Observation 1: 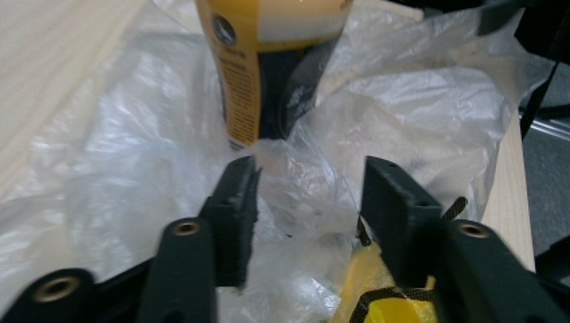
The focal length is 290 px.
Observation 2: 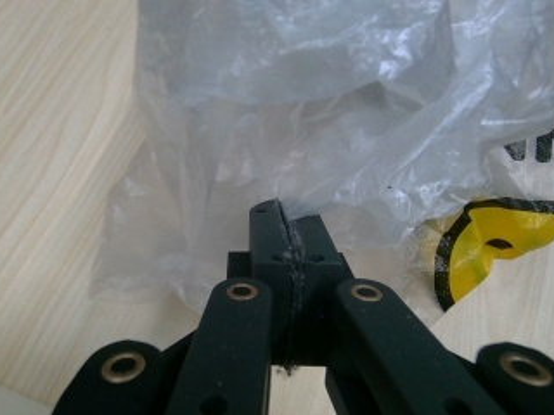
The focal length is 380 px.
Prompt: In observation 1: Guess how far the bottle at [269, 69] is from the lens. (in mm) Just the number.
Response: 109

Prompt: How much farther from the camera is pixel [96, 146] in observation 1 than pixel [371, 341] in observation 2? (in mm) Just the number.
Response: 140

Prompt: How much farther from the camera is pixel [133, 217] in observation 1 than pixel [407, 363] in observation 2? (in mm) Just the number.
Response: 122

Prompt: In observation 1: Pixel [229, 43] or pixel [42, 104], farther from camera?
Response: pixel [42, 104]

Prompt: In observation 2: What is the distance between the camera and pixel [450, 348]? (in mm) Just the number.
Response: 209

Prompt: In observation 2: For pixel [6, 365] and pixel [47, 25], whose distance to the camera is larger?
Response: pixel [47, 25]

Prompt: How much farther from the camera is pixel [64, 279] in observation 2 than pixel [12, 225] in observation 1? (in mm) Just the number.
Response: 46

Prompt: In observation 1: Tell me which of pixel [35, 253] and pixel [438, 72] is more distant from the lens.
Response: pixel [438, 72]

